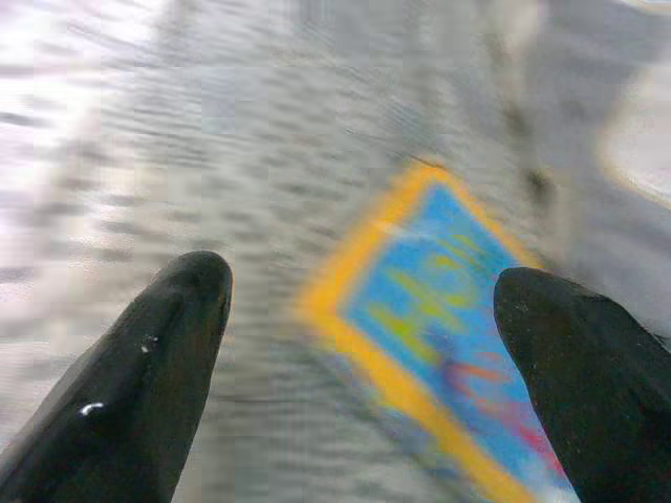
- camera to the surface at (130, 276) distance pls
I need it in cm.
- 14.3 cm from the camera.
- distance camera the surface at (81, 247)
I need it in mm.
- 140 mm, roughly.
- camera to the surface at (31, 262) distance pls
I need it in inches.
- I'd estimate 5.2 in.
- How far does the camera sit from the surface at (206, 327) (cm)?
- Maybe 8.3 cm.
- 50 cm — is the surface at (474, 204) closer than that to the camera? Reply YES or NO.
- YES.
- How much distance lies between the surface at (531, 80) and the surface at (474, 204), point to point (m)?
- Looks like 0.211 m.
